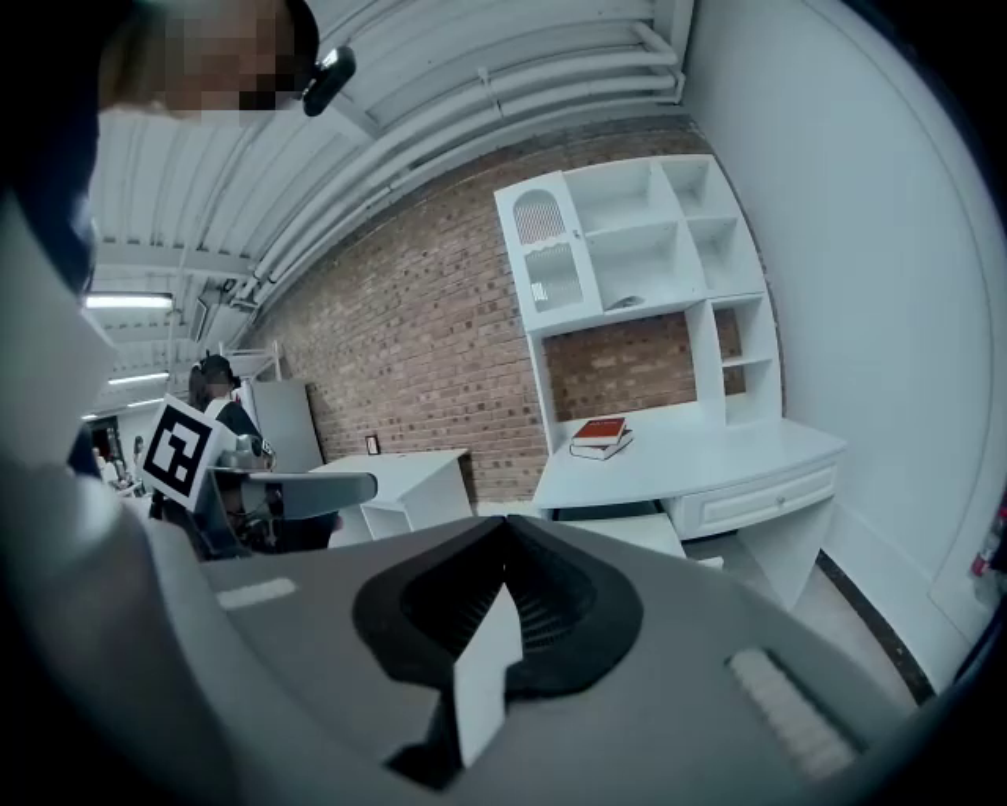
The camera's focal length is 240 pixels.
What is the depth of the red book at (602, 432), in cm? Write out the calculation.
True size ≈ 16.6 cm
Opposite edges: (578, 432), (622, 432)
Size in the image = 622 − 578 = 44 px
Distance from the camera = focal length × true size / size in the image = 240 × 16.6 / 44 = 90.5 cm
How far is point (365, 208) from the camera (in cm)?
126.5
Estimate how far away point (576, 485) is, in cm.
66.1
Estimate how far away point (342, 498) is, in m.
0.16
